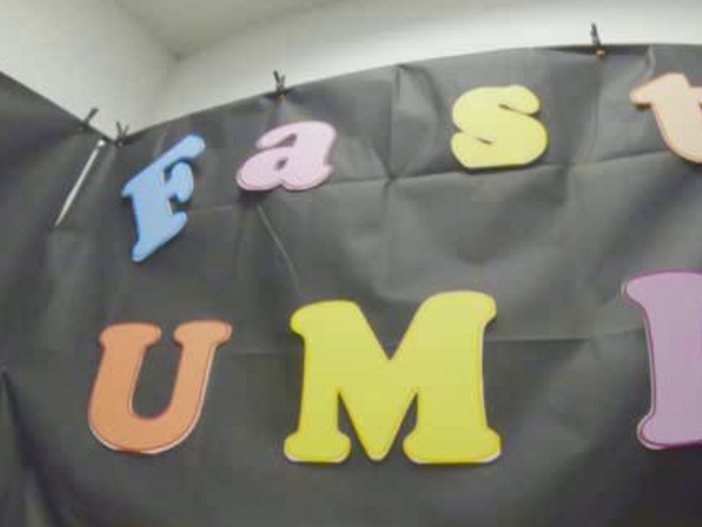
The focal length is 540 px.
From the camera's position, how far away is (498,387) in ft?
2.54

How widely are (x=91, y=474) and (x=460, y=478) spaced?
0.72 metres

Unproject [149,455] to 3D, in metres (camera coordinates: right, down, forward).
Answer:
(-0.384, 0.382, 0.906)

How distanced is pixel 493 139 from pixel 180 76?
1812 mm

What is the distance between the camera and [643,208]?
852 mm

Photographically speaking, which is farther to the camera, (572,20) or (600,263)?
(572,20)

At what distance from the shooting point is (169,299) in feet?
3.66

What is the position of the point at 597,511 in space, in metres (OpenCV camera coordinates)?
(0.347, 0.373, 0.624)

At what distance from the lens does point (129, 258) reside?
1.24m

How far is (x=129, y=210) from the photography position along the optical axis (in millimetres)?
1359

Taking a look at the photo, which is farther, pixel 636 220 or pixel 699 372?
pixel 636 220

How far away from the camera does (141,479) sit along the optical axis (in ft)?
2.88

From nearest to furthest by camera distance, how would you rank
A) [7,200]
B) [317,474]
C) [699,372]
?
[699,372]
[317,474]
[7,200]

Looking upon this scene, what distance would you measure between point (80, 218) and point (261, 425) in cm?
88.9

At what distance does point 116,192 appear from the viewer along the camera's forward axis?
55.26 inches

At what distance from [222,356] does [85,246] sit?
0.60 m

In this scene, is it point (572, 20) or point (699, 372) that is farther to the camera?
point (572, 20)

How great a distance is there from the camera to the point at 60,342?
1130 mm

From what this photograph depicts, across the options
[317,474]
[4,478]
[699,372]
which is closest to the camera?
[699,372]

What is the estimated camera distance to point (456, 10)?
6.369 feet

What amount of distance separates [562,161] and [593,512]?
71.9 cm

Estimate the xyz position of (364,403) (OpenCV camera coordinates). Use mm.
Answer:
(21, 248, 832)

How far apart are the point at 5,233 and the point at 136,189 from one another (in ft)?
1.23
